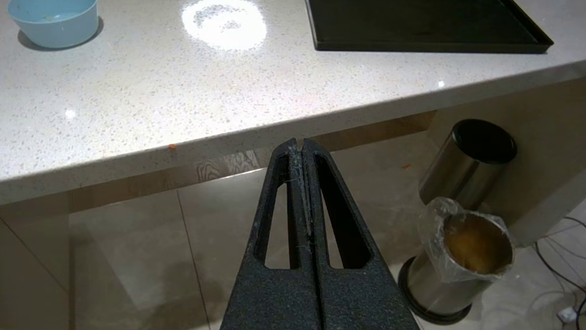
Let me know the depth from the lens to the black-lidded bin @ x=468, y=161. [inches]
50.3
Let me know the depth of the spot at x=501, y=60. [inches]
23.2
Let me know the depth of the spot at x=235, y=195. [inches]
57.0
